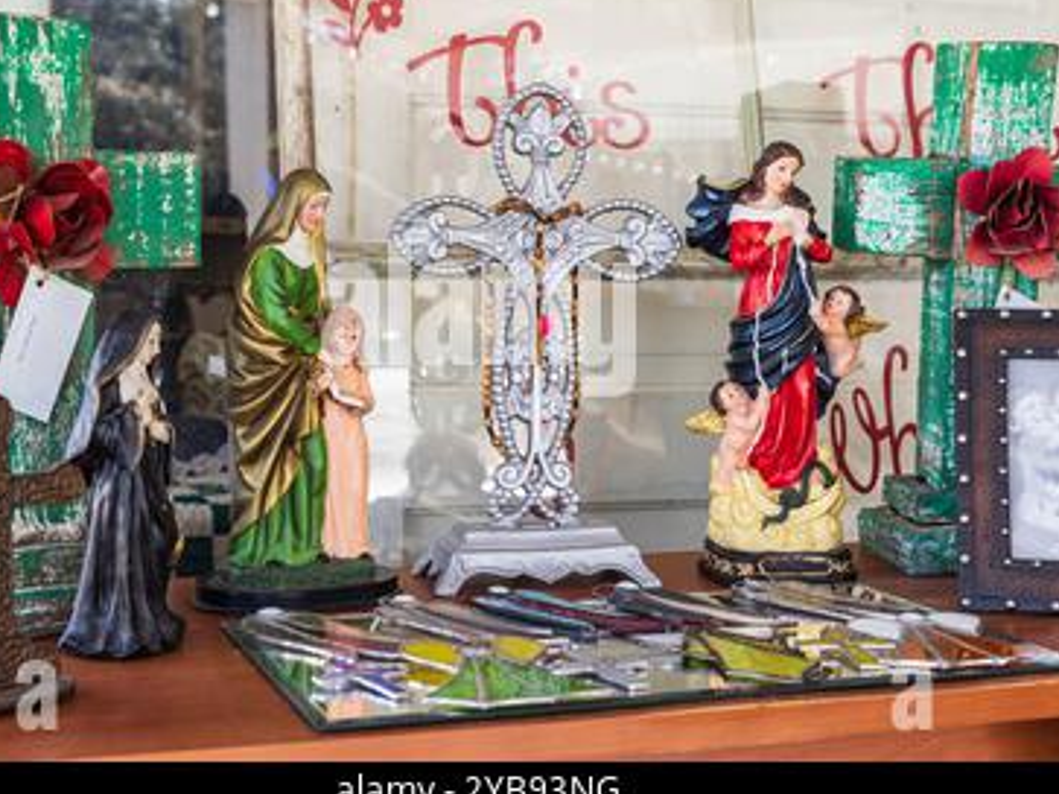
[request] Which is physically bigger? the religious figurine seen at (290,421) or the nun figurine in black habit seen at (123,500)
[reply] Looks like the religious figurine.
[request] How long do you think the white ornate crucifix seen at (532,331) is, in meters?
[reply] Somewhere around 0.28 meters.
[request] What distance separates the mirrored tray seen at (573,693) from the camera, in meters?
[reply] It's about 1.24 meters away.
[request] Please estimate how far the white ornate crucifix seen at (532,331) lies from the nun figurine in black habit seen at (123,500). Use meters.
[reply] Roughly 0.29 meters.
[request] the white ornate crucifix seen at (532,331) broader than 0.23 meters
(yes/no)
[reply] no
